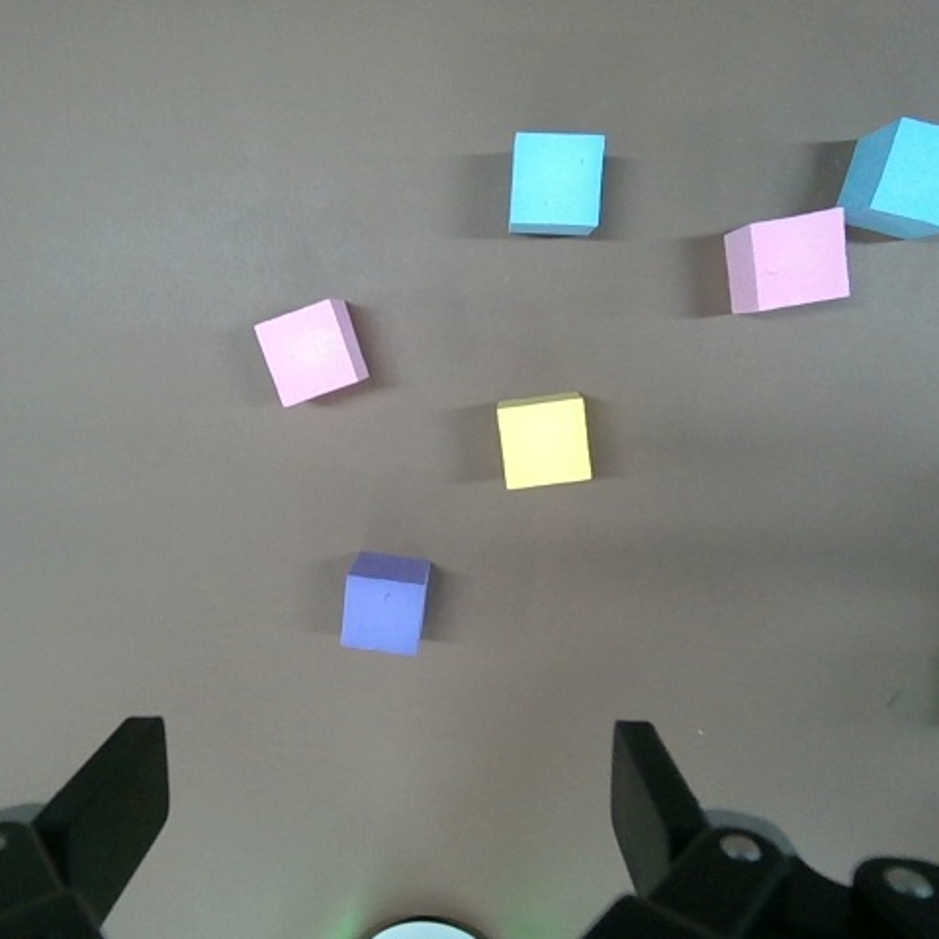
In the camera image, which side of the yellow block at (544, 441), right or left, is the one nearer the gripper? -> left
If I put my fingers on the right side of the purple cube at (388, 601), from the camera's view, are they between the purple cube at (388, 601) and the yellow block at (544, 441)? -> yes
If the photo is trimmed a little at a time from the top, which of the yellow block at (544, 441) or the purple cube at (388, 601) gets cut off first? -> the yellow block
